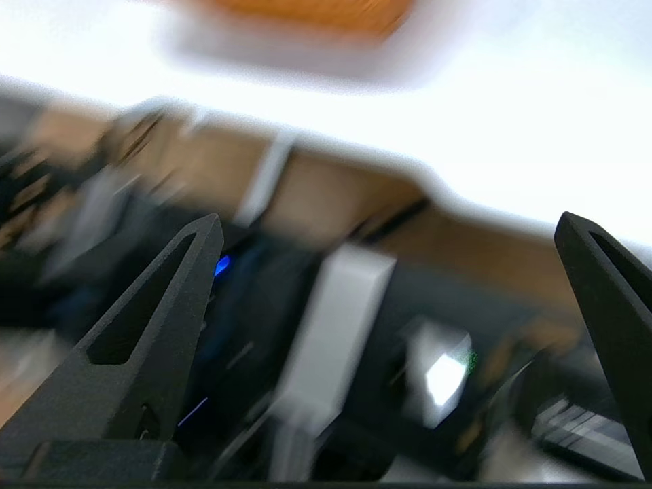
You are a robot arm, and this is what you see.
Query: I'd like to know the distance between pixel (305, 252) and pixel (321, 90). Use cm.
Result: approx. 16.8 centimeters
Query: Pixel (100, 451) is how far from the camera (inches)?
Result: approx. 2.3 inches
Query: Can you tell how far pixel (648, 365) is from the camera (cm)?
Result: approx. 8.4 centimeters
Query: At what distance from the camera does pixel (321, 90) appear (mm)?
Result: approx. 449 millimeters
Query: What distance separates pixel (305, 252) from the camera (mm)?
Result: approx. 420 millimeters
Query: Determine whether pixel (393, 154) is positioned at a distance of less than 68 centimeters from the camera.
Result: yes
